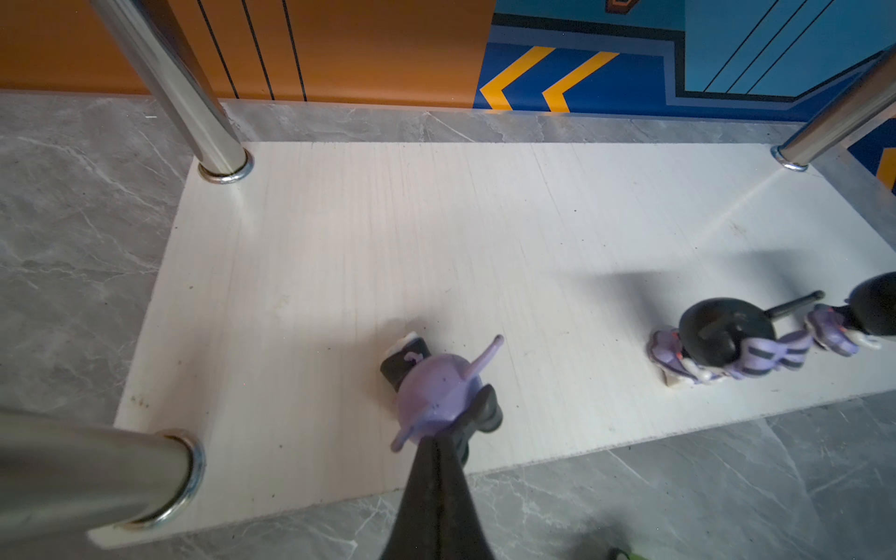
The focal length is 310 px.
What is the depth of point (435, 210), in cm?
20.2
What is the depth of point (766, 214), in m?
0.24
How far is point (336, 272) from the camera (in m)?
0.17
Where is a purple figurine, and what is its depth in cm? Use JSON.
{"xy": [437, 383], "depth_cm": 11.4}
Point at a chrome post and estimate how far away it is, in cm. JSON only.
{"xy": [141, 22], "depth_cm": 12.7}
